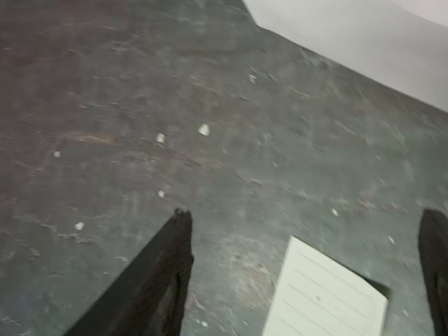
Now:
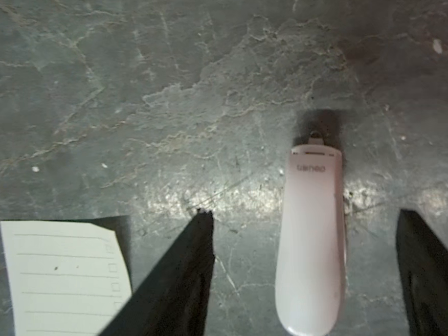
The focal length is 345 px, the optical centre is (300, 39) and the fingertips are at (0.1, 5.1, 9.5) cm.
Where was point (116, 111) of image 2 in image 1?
[418, 203]
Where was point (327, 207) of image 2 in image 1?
out of view
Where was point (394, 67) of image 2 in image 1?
out of view
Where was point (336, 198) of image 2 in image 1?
out of view
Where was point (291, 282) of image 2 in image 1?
out of view
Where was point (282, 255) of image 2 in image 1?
out of view
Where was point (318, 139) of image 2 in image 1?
out of view
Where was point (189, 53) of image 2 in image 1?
out of view
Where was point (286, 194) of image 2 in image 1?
out of view
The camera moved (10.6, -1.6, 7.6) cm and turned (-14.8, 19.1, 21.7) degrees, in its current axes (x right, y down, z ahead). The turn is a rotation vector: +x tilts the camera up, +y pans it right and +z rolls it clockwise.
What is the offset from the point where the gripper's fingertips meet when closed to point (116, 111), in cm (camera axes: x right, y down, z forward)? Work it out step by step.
Match in image 1: (418, 203)
Lens distortion: small
Without the rotation = (418, 203) rotated by (14.8, -19.1, -21.7) degrees = (326, 71)
Shift in x = 326 - 116 = 210 px
Pixels from centre = 326 - 300 = 26 px
Depth = (focal length · move right - pixels from centre · move ahead) / shift = (345 · 10.6 - 26 · 7.6) / 210 = (3657 - 197.6) / 210 = 3459.4 / 210 = 16.5 cm
Right of the camera ≈ -8.8 cm
Down from the camera ≈ 3.2 cm
From the fingertips = (right, down, depth) - fingertips = (-8.8, 3.2, 16.5) - (0.1, 5.1, 9.5) = (-8.9, -1.9, 7.0) cm
If I closed now, would that point be between the fingertips? no
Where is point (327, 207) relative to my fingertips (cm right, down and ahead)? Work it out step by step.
Match in image 1: out of view, so can't triangulate
Depth by eye ≈ 13.0 cm
Right of the camera ≈ 1.0 cm
Down from the camera ≈ 5.9 cm
From the fingertips = (right, down, depth) - fingertips = (1.0, 5.9, 13.0) - (0.1, 5.1, 9.5) = (0.9, 0.8, 3.5) cm
If I closed now, would that point be between the fingertips? no
